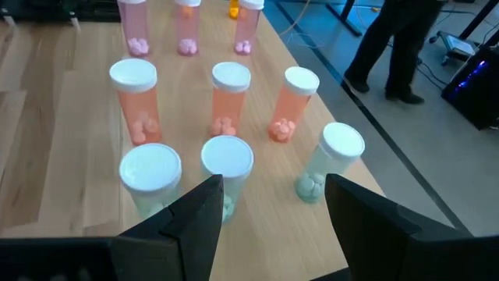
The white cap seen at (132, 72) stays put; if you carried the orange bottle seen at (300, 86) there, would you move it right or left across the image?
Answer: left
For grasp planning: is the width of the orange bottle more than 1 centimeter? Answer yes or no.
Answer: yes
